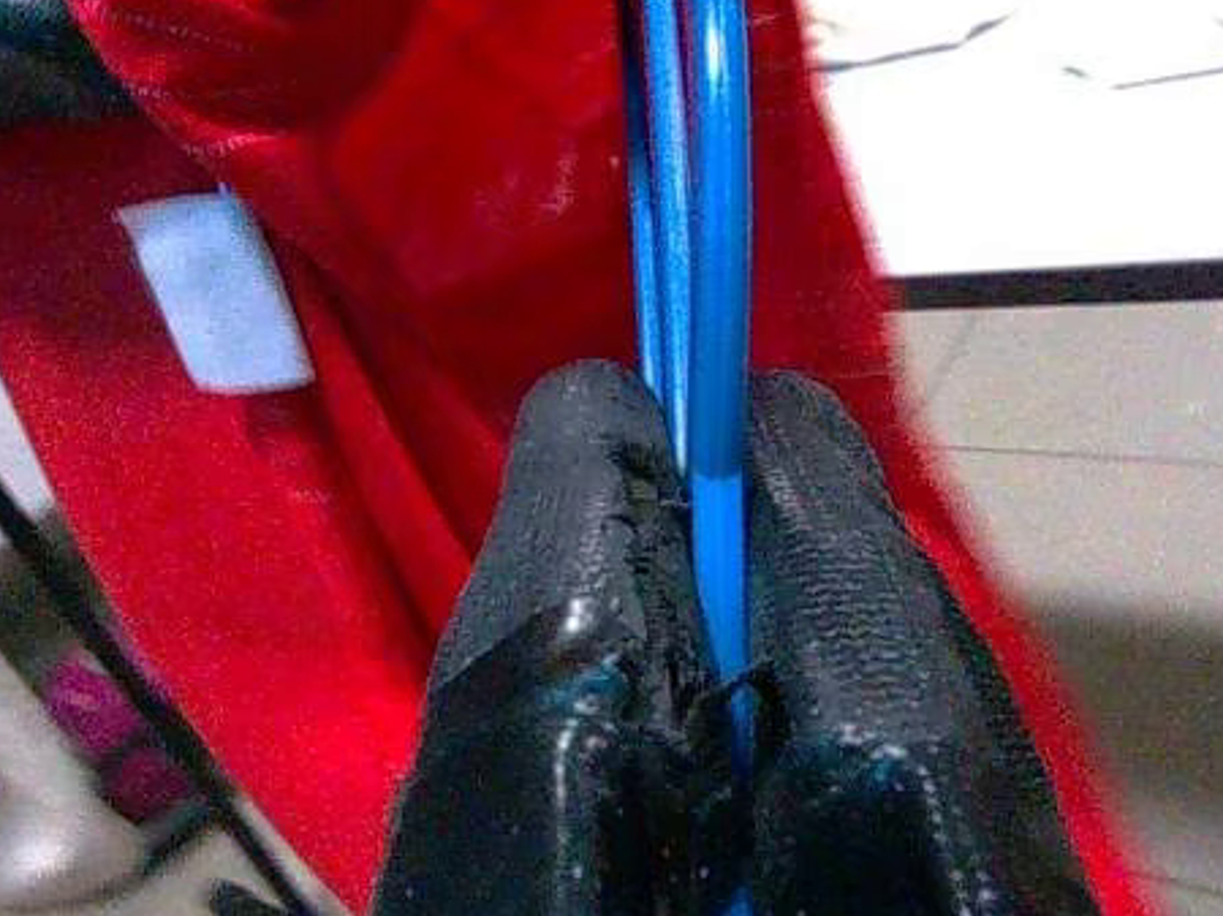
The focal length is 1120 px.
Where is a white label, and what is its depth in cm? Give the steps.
Pixel: (221, 292)
Edges: (176, 198), (263, 392)
Size in the image = sqrt((263 - 176)^2 + (392 - 198)^2) = 213 px
Physical size: about 2.8 cm
Distance from the camera = focal length * physical size / size in the image = 1120 * 2.8 / 213 = 14.7 cm
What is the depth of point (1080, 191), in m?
0.434
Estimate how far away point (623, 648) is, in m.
0.061
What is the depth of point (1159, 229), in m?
0.388
